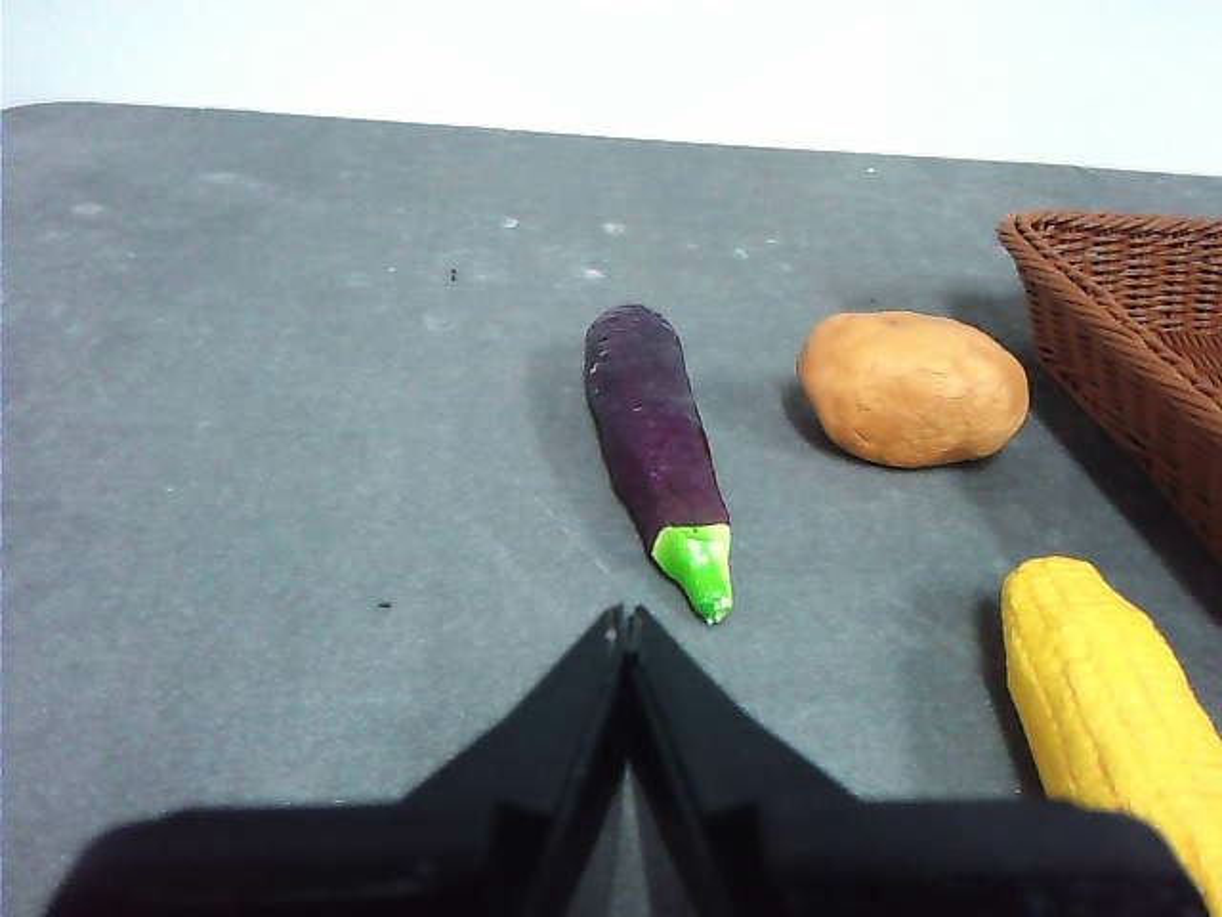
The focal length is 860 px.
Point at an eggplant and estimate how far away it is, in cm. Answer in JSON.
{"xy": [653, 436], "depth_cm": 31.0}
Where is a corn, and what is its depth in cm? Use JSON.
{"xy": [1114, 717], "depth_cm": 21.7}
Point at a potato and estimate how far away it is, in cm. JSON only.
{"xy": [909, 388], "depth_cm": 33.2}
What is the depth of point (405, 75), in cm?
66.1
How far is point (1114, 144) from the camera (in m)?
0.74
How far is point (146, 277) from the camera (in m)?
0.43
